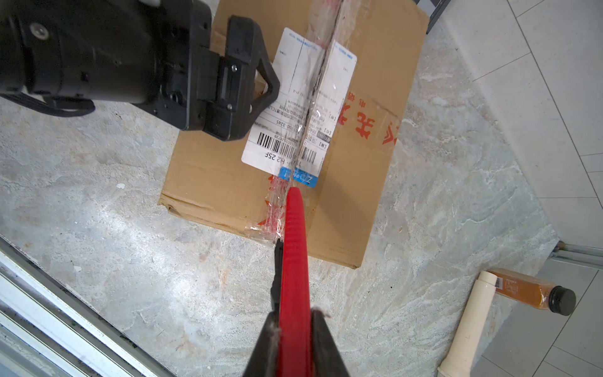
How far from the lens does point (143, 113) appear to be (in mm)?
281

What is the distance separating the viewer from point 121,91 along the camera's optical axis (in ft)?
0.393

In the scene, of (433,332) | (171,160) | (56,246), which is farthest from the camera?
(433,332)

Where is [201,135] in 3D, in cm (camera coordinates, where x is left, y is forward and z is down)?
(7.7, 18.3, -5.5)

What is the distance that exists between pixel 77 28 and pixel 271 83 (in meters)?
0.120

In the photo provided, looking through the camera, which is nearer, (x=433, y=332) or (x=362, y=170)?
(x=362, y=170)

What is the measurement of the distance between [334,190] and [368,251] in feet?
0.682

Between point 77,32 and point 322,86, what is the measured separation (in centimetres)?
16.4

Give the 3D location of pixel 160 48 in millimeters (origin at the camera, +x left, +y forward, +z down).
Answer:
(75, 123, -85)

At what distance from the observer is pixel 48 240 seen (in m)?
0.262

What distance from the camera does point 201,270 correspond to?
307 millimetres

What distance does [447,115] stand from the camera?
0.406 m

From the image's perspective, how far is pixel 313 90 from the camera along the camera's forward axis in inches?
8.17

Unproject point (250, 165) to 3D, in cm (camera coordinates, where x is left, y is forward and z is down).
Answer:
(3.7, 19.4, -3.3)

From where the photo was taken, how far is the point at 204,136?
0.602 feet

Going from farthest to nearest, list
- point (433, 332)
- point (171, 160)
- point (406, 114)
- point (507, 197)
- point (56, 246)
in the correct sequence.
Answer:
point (507, 197), point (433, 332), point (406, 114), point (56, 246), point (171, 160)

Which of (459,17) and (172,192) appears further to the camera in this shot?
(459,17)

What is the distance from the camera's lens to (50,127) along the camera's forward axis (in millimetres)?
258

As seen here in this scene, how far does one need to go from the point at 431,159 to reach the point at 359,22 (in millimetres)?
291

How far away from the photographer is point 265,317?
33.2 centimetres

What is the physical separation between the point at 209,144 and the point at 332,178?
0.387 feet

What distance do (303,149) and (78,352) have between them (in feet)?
1.212

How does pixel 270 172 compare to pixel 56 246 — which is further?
pixel 56 246
